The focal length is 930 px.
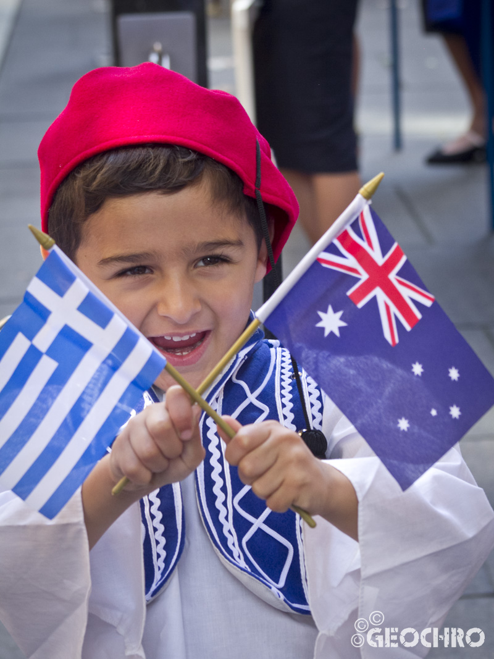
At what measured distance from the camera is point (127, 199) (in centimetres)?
149

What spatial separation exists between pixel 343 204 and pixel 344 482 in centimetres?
211

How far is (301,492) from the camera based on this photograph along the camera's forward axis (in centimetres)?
133

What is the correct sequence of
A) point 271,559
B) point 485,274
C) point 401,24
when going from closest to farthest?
1. point 271,559
2. point 485,274
3. point 401,24

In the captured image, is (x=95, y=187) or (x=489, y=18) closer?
(x=95, y=187)

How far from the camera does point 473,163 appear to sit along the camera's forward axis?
220 inches

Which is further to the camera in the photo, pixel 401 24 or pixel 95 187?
pixel 401 24

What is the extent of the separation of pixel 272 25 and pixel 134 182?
202 cm

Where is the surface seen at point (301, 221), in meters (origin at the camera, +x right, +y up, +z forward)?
(0.22, 0.43, 3.67)

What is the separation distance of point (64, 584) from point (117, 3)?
2.79 m

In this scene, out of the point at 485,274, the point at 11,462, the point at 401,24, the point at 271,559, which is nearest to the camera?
the point at 11,462

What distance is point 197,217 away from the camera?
1502mm

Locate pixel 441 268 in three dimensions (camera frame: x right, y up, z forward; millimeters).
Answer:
(899, 280, 4297)

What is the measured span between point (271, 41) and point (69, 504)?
2314 millimetres

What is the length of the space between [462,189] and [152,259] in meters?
4.04

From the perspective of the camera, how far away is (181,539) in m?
1.59

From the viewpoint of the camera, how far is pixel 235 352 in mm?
1282

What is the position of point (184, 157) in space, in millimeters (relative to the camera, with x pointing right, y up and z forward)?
(-102, 282, 1519)

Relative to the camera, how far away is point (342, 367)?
1370 millimetres

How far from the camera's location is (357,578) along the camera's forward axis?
1.53m

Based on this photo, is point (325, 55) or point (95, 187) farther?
point (325, 55)

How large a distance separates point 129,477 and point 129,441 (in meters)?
0.05

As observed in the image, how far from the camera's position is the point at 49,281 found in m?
1.31
